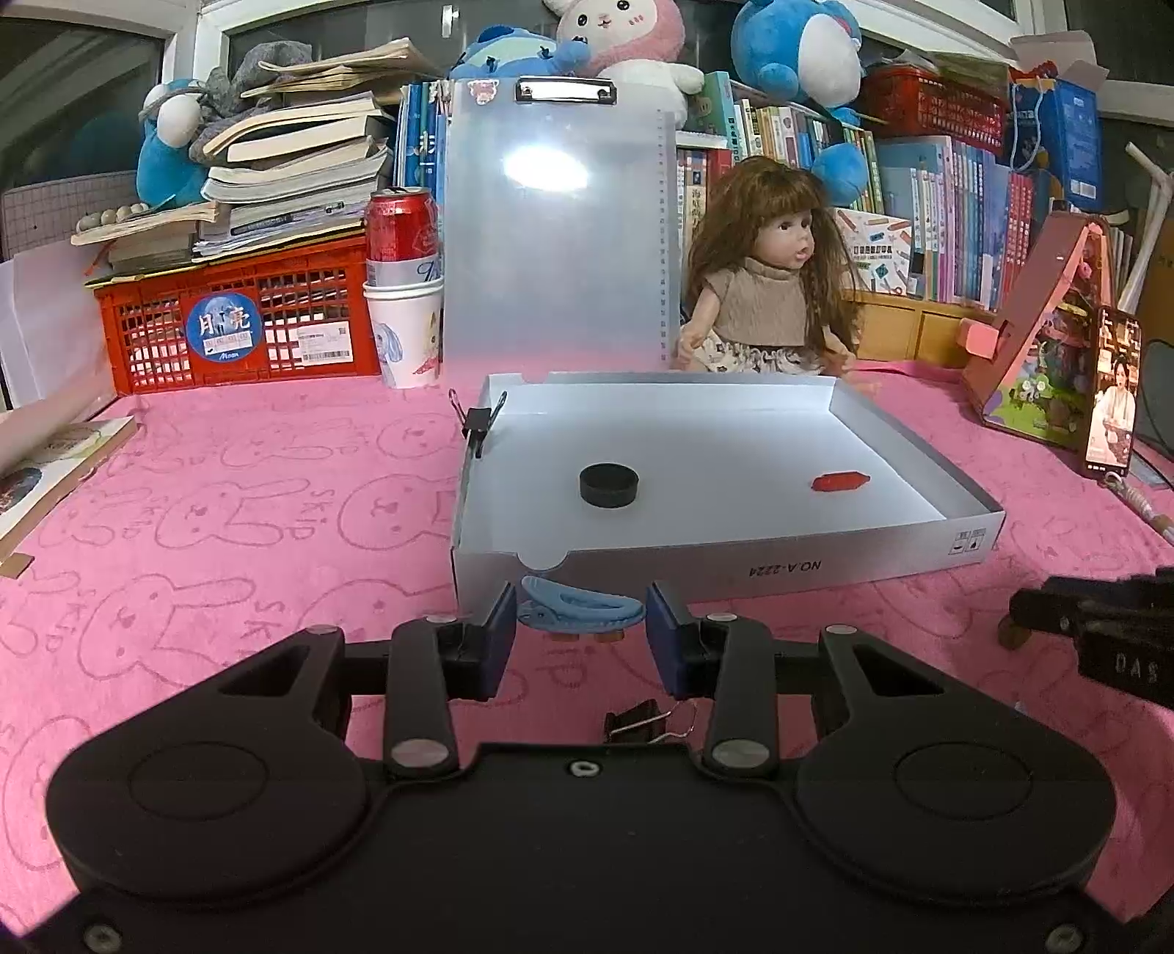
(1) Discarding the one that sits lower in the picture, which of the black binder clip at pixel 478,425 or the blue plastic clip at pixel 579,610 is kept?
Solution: The black binder clip
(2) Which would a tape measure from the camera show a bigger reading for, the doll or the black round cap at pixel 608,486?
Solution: The doll
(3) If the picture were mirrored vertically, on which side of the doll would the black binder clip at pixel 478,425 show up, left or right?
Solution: Left
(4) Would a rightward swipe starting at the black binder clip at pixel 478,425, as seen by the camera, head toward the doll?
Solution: Yes
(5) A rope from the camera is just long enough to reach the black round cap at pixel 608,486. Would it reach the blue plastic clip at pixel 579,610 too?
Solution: Yes
